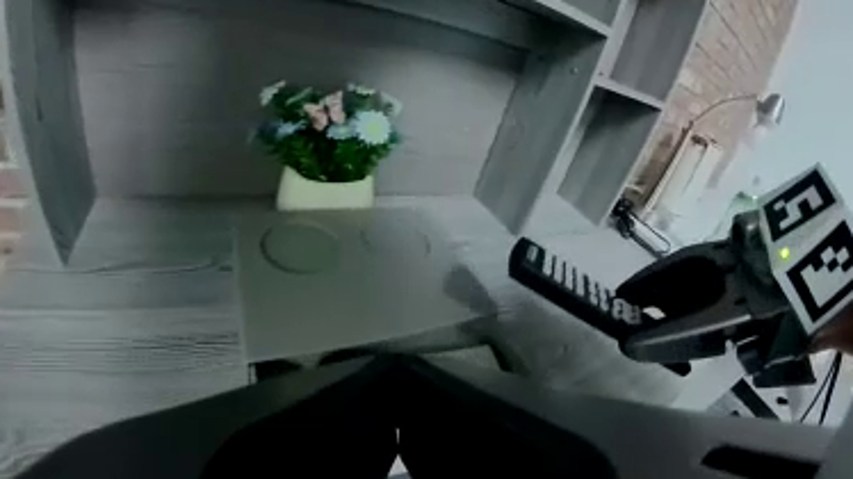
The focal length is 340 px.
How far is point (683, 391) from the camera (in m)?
0.329
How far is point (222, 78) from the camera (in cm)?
37.0
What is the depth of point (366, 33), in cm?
40.6
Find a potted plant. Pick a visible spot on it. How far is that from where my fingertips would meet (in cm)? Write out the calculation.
Where the fingertips would meet: pixel (417, 352), depth ≈ 11.0 cm
Potted plant: pixel (329, 140), depth ≈ 39.2 cm
Forward = object depth − fingertip depth = 39.2 − 11.0 = 28.2 cm
Right of the fingertips ≈ -8.2 cm
Down from the fingertips ≈ -11.6 cm
Straight-line distance = √(forward² + right² + down²) = √(28.2² + (-8.2)² + (-11.6)²) = 31.6 cm
